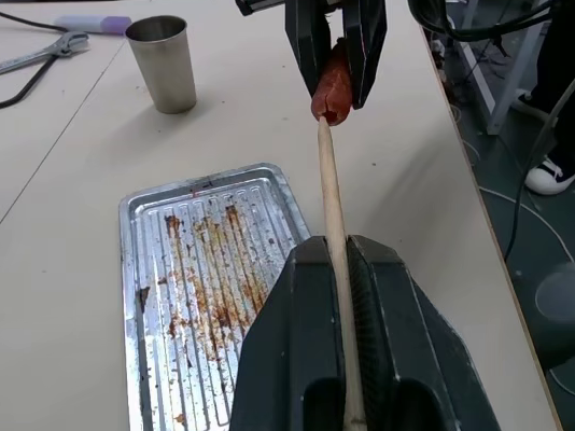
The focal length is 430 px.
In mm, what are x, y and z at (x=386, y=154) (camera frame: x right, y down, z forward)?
(90, -56, 393)

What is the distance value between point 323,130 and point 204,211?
225 mm

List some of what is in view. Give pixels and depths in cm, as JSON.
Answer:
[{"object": "tray", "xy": [144, 286], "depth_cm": 29.9}, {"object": "sausage", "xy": [333, 91], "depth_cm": 15.3}, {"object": "wooden skewer", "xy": [335, 209], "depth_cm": 10.2}, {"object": "steel cup", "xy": [164, 63], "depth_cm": 41.3}]

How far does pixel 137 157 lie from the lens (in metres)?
0.414

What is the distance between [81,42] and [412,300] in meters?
0.635

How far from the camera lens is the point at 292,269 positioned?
0.253 ft

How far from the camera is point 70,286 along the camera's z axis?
308mm

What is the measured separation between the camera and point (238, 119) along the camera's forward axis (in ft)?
1.481

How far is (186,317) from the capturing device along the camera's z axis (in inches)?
11.04

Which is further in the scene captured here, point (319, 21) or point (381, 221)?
point (381, 221)

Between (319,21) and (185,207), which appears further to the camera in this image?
(185,207)

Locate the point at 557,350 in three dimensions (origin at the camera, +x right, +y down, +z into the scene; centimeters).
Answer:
(26.7, 13.4, 40.6)

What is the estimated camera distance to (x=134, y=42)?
0.399 meters

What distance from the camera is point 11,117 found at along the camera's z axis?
1.557 ft

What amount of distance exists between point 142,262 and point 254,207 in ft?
0.314

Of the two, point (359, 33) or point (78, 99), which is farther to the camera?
point (78, 99)

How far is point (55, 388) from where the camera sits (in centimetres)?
25.5

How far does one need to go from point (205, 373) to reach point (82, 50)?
508 millimetres
